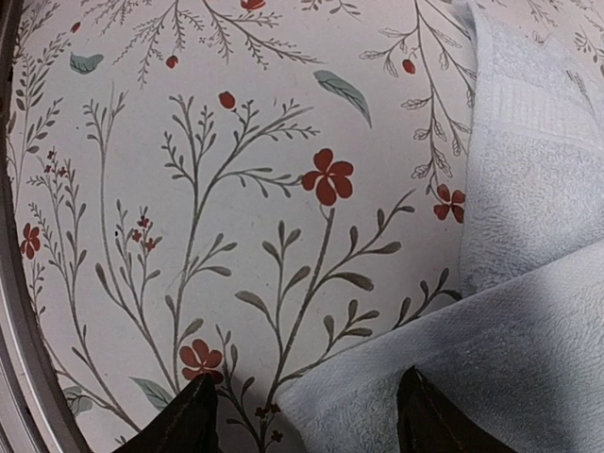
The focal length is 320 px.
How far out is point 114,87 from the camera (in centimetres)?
11.9

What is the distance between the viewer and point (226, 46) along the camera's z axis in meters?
0.123

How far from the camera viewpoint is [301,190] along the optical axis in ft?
0.360

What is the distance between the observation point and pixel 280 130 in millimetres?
114

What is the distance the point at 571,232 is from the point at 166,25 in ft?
0.628

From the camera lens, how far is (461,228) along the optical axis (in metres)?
0.108

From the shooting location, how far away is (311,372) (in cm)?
9.7

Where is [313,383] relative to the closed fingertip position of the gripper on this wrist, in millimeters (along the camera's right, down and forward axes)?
(2, 0, 3)

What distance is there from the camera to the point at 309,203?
0.109 metres

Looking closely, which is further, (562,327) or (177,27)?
(177,27)

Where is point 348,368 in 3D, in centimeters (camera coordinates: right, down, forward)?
(1.5, 4.7, 9.8)

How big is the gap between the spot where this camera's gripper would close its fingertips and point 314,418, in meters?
0.013

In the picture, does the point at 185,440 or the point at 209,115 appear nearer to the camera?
the point at 185,440

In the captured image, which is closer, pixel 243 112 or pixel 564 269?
pixel 564 269

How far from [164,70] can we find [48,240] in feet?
0.288

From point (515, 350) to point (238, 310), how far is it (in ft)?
0.296

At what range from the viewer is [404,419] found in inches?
3.19

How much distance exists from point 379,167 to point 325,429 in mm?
94

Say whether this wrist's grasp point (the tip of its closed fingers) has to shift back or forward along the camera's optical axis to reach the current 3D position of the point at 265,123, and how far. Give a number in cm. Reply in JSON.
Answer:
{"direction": "forward", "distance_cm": 2.2}

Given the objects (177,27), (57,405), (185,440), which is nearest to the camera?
(185,440)

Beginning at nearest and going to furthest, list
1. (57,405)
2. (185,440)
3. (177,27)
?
(185,440), (57,405), (177,27)

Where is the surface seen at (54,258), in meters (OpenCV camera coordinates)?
(-0.101, 0.014, 0.103)

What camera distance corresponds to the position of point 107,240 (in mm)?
105

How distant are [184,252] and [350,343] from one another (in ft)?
0.208

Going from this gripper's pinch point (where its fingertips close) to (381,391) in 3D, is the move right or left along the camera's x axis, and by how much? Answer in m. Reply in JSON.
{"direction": "right", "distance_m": 0.025}

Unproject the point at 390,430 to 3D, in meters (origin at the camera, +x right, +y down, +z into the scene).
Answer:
(0.030, 0.071, 0.092)

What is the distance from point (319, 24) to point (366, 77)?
0.120 feet
